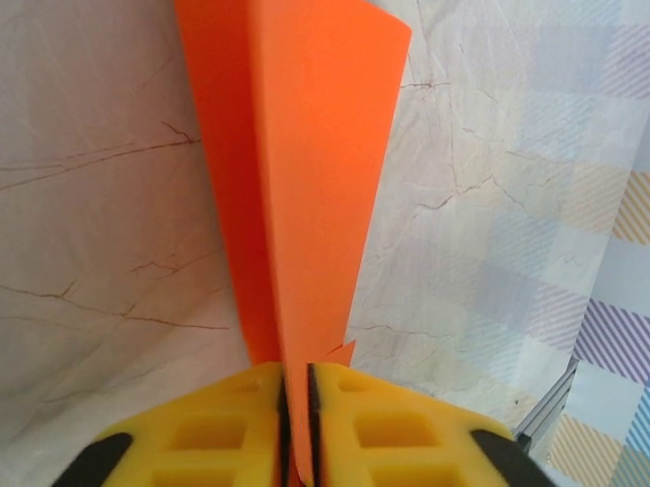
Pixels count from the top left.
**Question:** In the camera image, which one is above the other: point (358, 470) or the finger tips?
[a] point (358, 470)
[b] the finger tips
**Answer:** b

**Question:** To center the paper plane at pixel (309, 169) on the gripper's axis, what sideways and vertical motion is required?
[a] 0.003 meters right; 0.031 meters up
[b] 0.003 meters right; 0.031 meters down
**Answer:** a

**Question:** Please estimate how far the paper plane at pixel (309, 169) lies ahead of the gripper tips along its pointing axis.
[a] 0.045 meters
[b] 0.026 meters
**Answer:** a

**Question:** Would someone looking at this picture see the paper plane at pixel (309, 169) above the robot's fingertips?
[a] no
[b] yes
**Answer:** b

